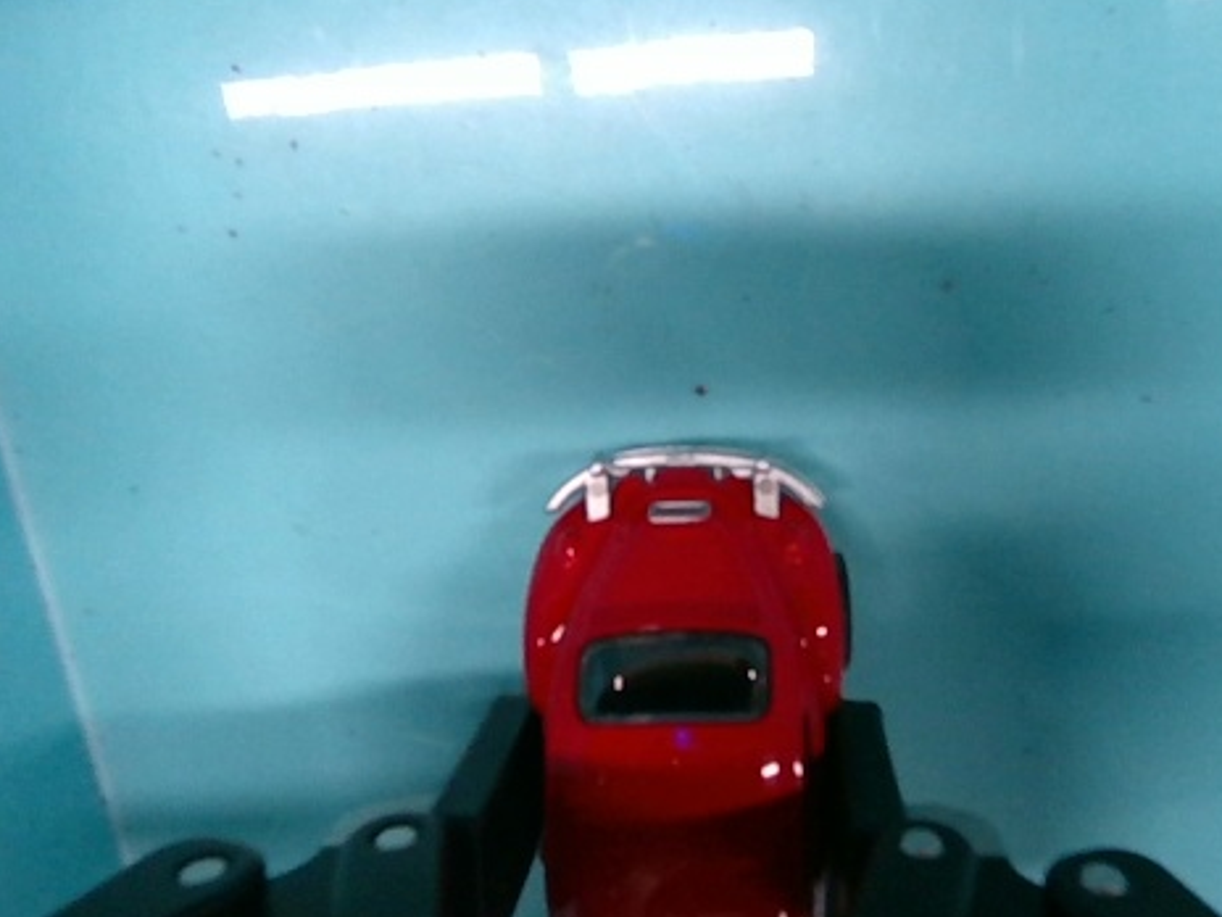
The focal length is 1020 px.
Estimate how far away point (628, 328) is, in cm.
15.5
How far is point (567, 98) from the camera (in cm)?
14.8
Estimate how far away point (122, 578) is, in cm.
15.9
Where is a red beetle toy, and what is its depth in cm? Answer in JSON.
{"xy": [688, 596], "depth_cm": 13.4}
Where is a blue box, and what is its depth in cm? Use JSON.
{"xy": [1062, 148], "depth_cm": 15.2}
